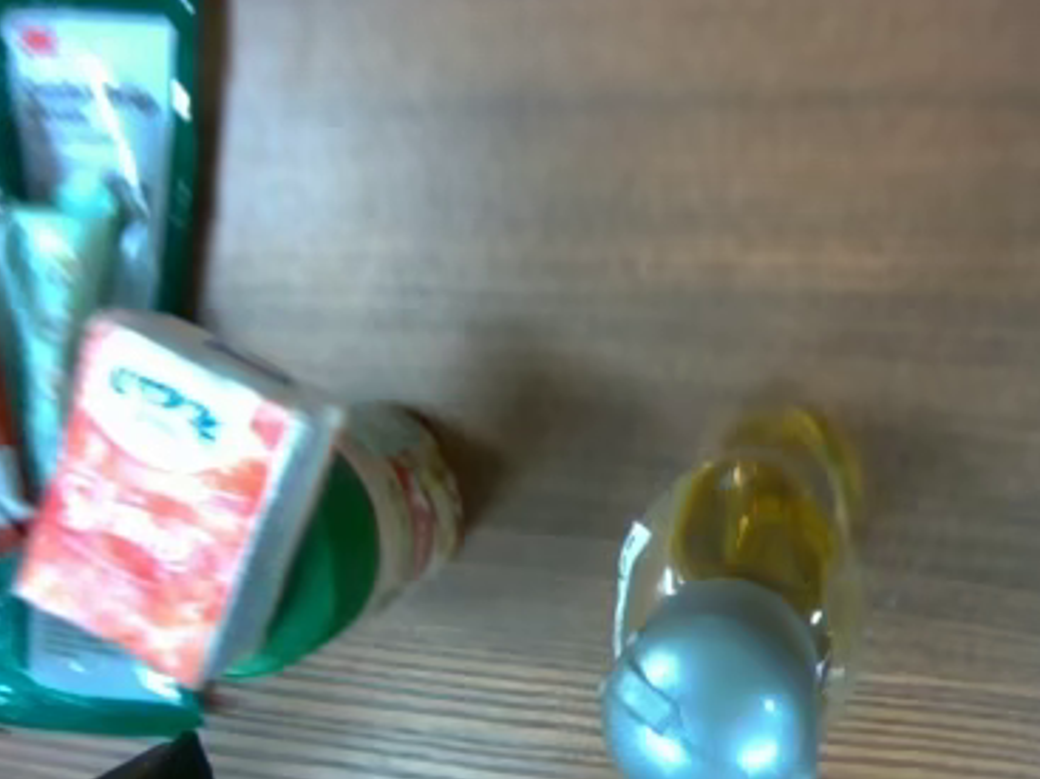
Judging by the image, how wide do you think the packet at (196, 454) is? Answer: Maybe 5.6 cm.
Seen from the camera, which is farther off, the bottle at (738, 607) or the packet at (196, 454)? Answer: That would be the packet.
